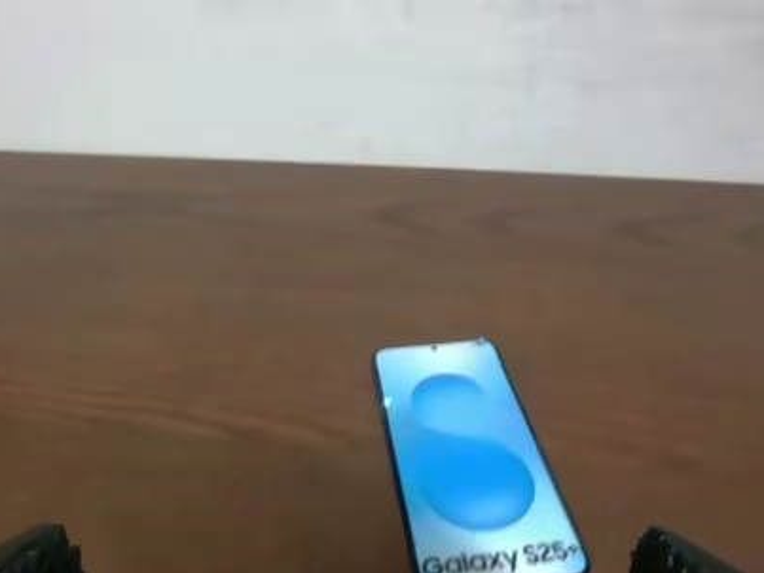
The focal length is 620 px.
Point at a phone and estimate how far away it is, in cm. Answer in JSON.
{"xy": [495, 539], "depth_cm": 26.9}
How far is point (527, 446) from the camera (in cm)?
30.9
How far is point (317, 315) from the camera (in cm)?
40.7
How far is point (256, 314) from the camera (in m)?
0.41
